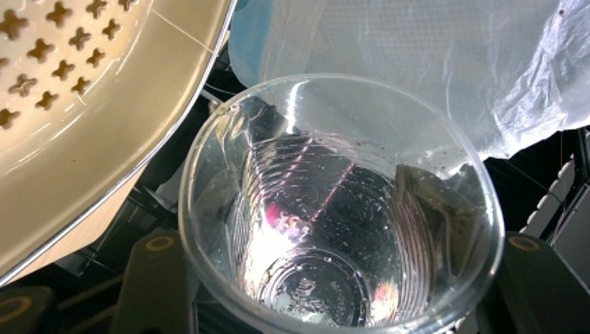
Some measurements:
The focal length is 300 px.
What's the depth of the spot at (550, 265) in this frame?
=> 0.066 metres
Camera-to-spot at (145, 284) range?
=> 0.061 metres
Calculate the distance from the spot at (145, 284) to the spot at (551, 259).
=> 0.088 metres
